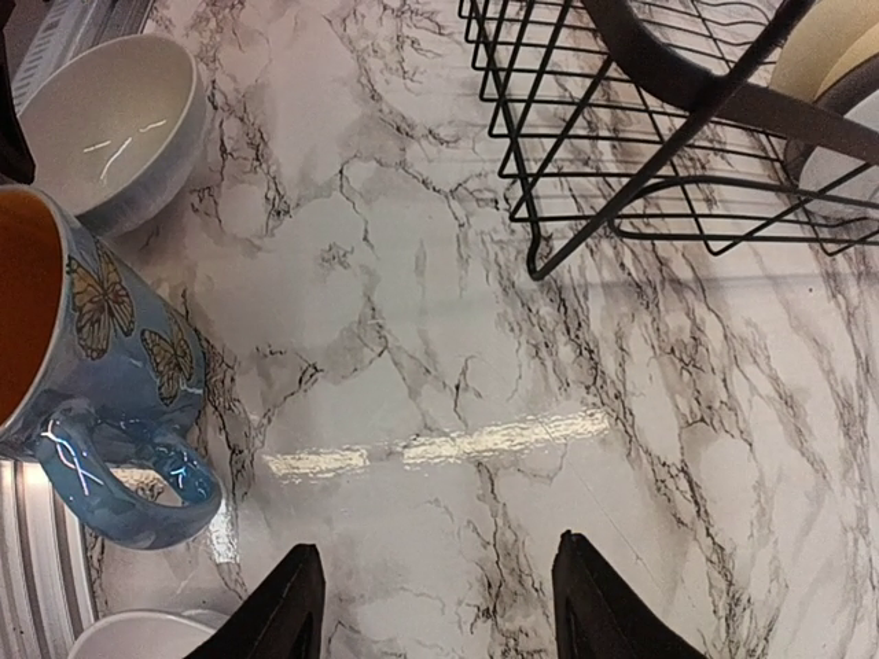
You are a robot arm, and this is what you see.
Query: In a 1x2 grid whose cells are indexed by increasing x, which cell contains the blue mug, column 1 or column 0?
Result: column 0
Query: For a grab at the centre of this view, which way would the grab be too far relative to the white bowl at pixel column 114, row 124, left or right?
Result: right
